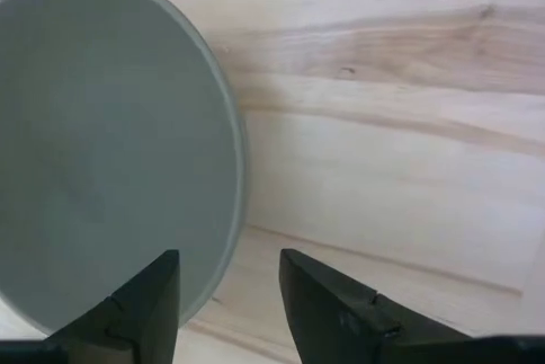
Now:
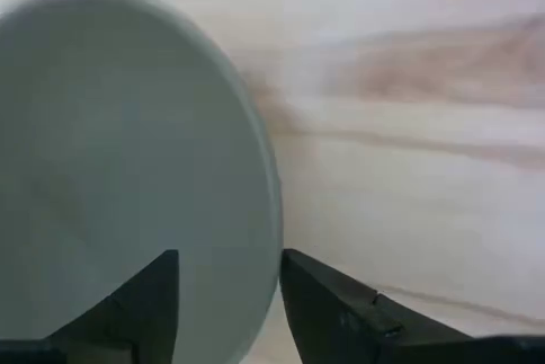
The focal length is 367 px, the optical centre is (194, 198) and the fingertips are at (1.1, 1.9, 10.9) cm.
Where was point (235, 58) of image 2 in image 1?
[218, 37]
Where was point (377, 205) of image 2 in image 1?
[344, 177]
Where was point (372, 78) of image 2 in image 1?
[341, 59]
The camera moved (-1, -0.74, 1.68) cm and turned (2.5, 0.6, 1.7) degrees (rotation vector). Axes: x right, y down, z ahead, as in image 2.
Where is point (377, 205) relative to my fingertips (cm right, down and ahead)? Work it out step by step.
Match in image 1: (344, 177)
Lens distortion: small
Corrected for the turn = (344, 177) rotated by (-2.5, -0.6, -1.7) degrees = (339, 189)
Shift in x = 339 - 377 = -38 px
Pixels from centre = 339 - 194 = 145 px
Depth = (focal length * move right - pixels from centre * move ahead) / shift = (367 * (-1) - 145 * 1.68) / (-38) = (-367 - 243.6) / (-38) = -610.6 / (-38) = 16.1 cm
Right of the camera = (x - centre x) * depth / focal length = (377 - 194) * 16.1 / 367 = 8.0 cm
Down from the camera = (y - centre y) * depth / focal length = (205 - 198) * 16.1 / 367 = 0.3 cm
Offset = (right, down, depth) - fingertips = (8.0, 0.3, 16.1) - (1.1, 1.9, 10.9) = (6.9, -1.6, 5.2) cm
Between the fingers? no
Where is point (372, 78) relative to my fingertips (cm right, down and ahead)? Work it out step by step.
Match in image 1: (341, 59)
Lens distortion: small
Corrected for the turn = (341, 59) rotated by (-2.5, -0.6, -1.7) degrees = (330, 73)
Shift in x = 330 - 372 = -42 px
Pixels from centre = 330 - 194 = 136 px
Depth = (focal length * move right - pixels from centre * move ahead) / shift = (367 * (-1) - 136 * 1.68) / (-42) = (-367 - 228.48) / (-42) = -595.48 / (-42) = 14.2 cm
Right of the camera = (x - centre x) * depth / focal length = (372 - 194) * 14.2 / 367 = 6.9 cm
Down from the camera = (y - centre y) * depth / focal length = (78 - 198) * 14.2 / 367 = -4.6 cm
Offset = (right, down, depth) - fingertips = (6.9, -4.6, 14.2) - (1.1, 1.9, 10.9) = (5.8, -6.5, 3.3) cm
Between the fingers? no
